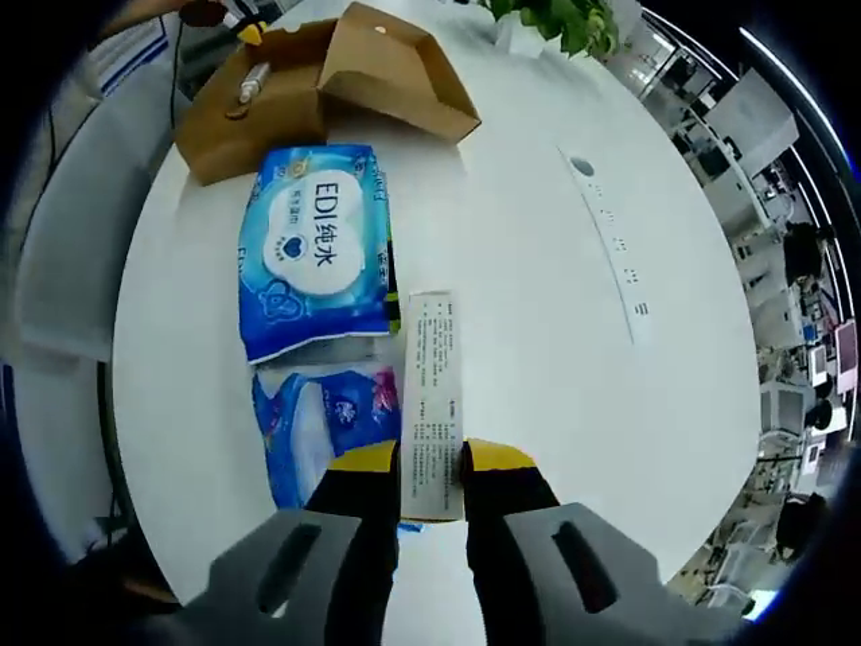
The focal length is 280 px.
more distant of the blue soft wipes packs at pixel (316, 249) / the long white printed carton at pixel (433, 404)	the blue soft wipes packs
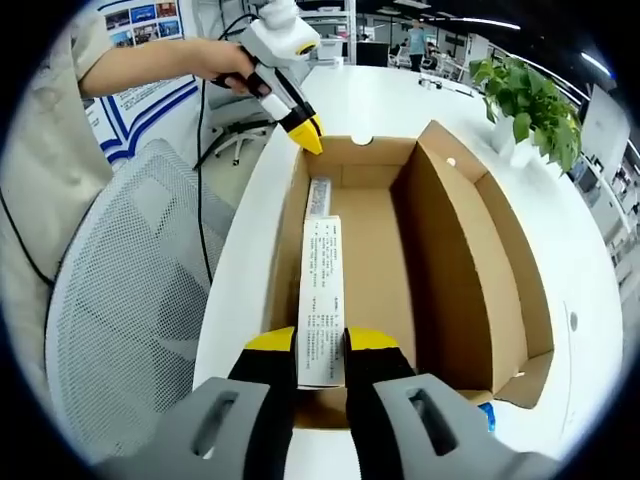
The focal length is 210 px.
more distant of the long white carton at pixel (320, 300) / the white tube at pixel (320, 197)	the white tube
